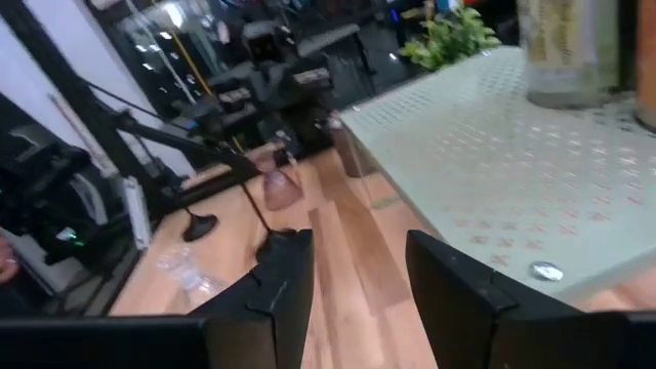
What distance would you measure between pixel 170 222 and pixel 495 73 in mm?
633

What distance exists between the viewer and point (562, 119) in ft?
0.718

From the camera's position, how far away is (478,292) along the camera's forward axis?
0.212 ft

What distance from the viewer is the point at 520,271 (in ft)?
0.443

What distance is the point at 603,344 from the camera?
38 millimetres

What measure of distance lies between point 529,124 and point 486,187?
0.076 meters

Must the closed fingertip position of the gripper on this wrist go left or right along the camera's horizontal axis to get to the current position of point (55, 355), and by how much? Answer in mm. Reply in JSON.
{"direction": "left", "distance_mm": 40}

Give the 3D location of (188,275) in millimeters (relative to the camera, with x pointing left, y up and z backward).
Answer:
(163, -98, -364)

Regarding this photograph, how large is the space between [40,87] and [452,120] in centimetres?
326.0

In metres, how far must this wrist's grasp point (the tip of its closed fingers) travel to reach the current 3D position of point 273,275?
0.044

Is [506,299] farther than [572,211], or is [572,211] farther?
[572,211]

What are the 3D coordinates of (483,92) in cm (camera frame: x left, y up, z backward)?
(-13.5, 8.6, -30.1)

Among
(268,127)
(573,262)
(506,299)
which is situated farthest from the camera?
(268,127)

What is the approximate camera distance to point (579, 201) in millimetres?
155

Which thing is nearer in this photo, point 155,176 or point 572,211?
point 572,211

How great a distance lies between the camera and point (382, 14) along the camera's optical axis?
3.239 meters

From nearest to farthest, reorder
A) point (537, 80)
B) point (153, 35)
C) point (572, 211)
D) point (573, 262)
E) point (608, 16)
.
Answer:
point (573, 262) → point (572, 211) → point (608, 16) → point (537, 80) → point (153, 35)

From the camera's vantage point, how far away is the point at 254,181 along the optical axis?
2.256 feet

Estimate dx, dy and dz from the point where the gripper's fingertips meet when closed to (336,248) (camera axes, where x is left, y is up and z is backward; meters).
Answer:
(0.009, -0.059, -0.304)

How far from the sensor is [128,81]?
2916 mm

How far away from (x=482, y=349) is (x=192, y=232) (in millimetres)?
590

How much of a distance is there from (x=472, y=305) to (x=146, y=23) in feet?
12.782

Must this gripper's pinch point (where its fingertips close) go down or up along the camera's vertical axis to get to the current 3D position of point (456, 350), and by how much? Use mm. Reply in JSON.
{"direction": "down", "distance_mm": 18}

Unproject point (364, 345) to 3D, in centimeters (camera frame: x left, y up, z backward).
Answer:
(-2.5, -13.9, -28.7)

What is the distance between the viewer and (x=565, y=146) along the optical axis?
194mm

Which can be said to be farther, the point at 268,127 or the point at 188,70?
the point at 188,70

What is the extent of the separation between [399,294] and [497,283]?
265mm
